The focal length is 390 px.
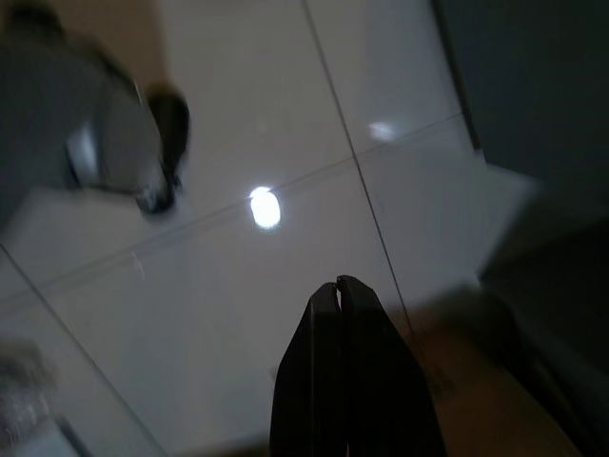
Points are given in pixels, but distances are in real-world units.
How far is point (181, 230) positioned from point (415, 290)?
44.5 cm

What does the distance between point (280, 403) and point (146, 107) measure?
298 millimetres

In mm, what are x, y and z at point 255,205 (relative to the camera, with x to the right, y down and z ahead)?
(-82, -32, 644)

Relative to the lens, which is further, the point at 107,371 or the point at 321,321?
the point at 107,371

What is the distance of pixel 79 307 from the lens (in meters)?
0.656

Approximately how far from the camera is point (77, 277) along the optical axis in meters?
0.639

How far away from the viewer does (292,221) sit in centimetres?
66.1

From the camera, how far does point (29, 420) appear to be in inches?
27.57

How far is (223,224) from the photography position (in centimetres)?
64.8

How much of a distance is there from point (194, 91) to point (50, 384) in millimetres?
579

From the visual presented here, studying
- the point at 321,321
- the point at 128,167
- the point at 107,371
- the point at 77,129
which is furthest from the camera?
the point at 107,371

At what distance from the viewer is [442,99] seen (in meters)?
0.630

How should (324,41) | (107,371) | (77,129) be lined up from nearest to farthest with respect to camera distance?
(77,129), (324,41), (107,371)

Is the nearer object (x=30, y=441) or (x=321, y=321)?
(x=321, y=321)

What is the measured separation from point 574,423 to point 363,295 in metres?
0.706

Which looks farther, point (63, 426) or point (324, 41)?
point (63, 426)

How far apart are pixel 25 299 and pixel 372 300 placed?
739 millimetres

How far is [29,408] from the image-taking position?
0.695 meters

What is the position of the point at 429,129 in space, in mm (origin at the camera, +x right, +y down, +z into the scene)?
(208, -159, 643)

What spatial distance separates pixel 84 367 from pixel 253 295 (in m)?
0.331

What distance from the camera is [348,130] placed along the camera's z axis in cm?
62.6

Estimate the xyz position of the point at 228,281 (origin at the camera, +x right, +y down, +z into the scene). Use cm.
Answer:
(-13.4, 10.1, 68.1)

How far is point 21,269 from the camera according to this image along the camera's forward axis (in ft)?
2.037
